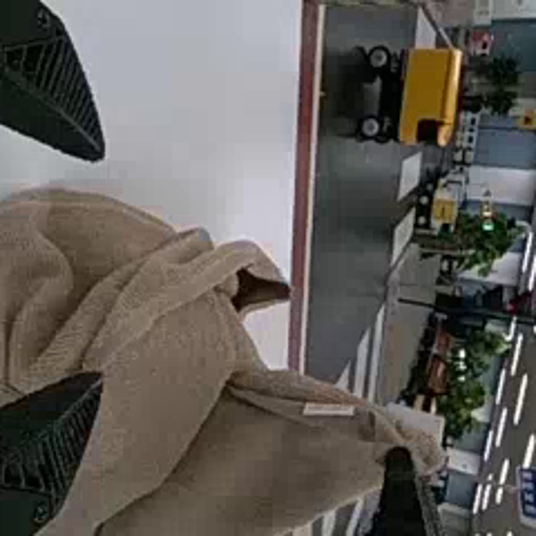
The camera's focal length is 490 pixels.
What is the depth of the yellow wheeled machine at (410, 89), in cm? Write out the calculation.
Actual size: about 72.2 cm
Edge pixels: (406, 144), (413, 50)
Size in pixels = sqrt((413 - 406)^2 + (144 - 50)^2) = 94 px
Distance = focal length * actual size / size in pixels = 490 * 72.2 / 94 = 376.4 cm
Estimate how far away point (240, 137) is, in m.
0.464
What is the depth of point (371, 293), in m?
5.599
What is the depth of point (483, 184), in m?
12.896
